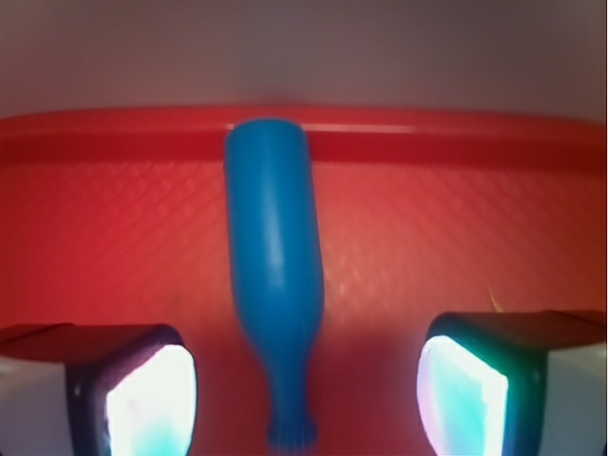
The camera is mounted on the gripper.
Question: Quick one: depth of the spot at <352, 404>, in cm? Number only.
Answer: 12.2

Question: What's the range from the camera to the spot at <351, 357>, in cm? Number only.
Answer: 12.6

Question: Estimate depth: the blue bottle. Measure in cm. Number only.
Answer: 10.9

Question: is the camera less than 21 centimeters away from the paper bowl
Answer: No paper bowl in this image

